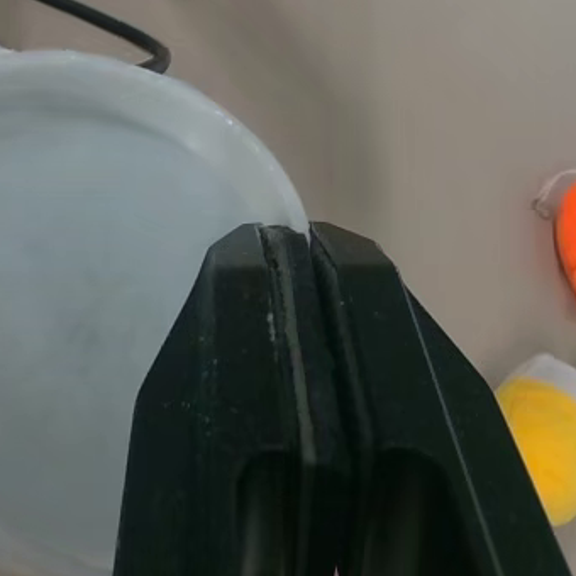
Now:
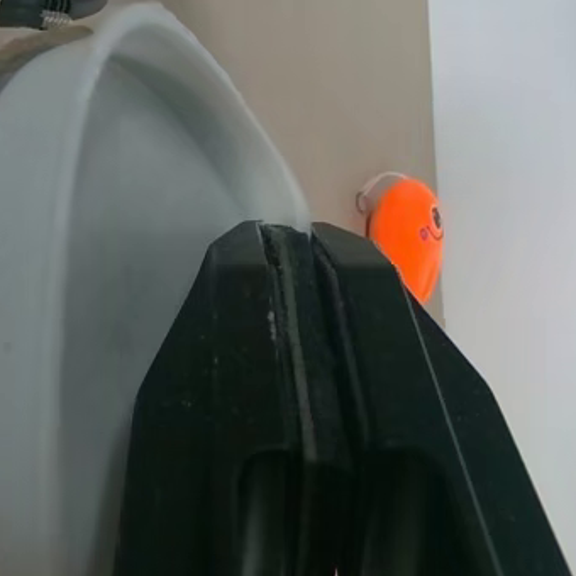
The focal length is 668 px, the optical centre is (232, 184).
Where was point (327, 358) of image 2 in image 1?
on the gripper
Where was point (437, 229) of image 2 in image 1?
out of view
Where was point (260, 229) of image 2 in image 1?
on the gripper
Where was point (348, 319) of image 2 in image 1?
on the gripper
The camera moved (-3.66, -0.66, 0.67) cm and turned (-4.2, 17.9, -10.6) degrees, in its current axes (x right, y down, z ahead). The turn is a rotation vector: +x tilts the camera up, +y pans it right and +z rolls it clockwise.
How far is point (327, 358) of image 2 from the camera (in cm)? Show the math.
Match in image 1: it moves with the camera, so can't triangulate
Depth ≈ 6.7 cm
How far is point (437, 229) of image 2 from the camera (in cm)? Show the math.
Match in image 1: out of view, so can't triangulate
Depth ≈ 48.9 cm
